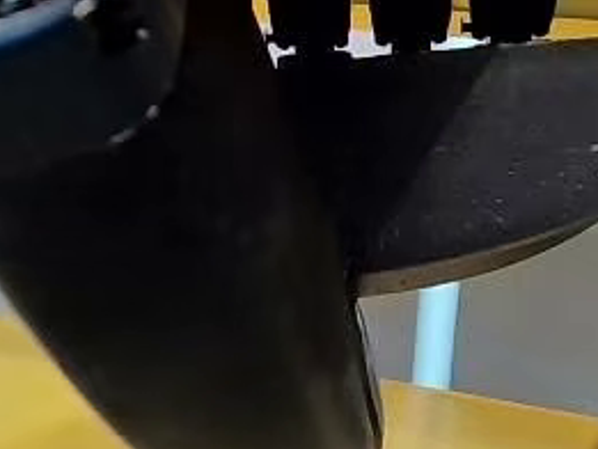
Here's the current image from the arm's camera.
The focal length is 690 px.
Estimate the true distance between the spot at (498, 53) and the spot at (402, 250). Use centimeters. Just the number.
2.9
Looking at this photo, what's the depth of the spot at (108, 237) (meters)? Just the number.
0.062
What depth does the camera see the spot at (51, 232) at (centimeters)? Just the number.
6.2
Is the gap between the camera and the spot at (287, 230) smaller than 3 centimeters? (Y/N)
N
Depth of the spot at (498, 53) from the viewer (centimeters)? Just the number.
8.6
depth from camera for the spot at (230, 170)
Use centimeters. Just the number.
6.4
